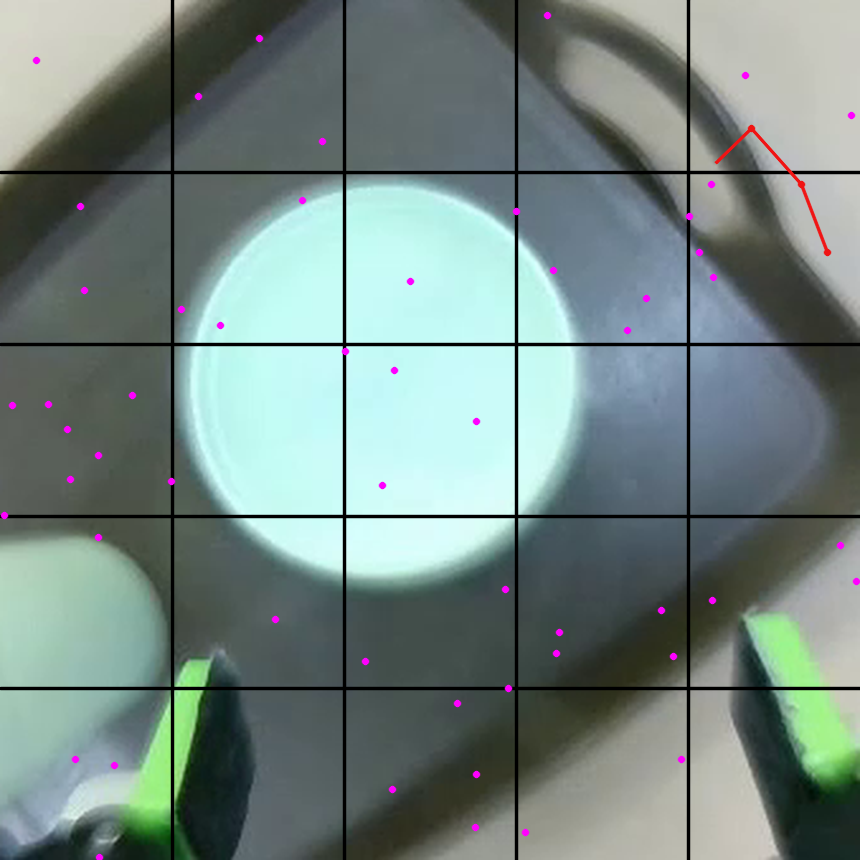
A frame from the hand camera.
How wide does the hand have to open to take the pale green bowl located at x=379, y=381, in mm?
Just about 114 mm.
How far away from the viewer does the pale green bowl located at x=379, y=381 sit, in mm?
Maybe 276 mm.
